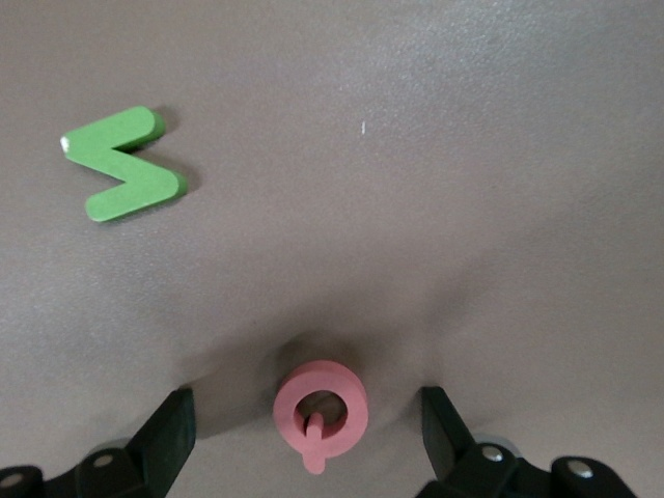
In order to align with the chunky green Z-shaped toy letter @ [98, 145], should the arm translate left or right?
left
